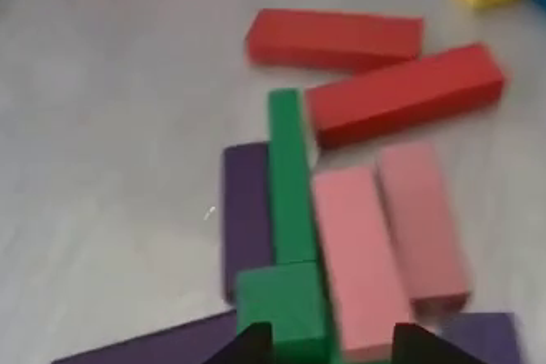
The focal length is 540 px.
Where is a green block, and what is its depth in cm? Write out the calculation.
Location: (283, 313)
Endpoints: (237, 324), (325, 313)
Size in pixels = sqrt((325 - 237)**2 + (324 - 313)**2) = 89 px
Physical size ~ 3.1 cm
Depth = focal length * physical size / size in pixels = 540 * 3.1 / 89 = 18.8 cm
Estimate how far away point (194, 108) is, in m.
0.285
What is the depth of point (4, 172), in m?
0.283
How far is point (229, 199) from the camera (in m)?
0.231
